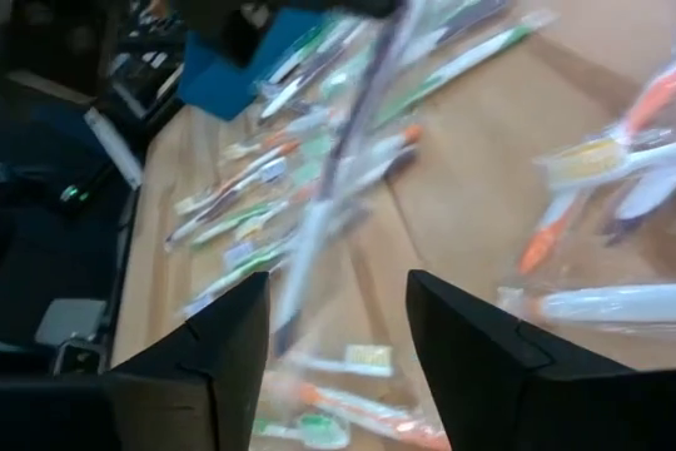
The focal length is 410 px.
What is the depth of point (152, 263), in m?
0.486
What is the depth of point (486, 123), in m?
0.250
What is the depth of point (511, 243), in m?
0.206
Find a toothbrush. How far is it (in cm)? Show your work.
Pixel: (674, 302)
Endpoints: (620, 286), (621, 323)
Size in pixels = sqrt((621 - 620)**2 + (323 - 286)**2) = 37 px
Actual size ~ 1.4 cm
Distance from the camera = focal length * actual size / size in pixels = 410 * 1.4 / 37 = 15.5 cm
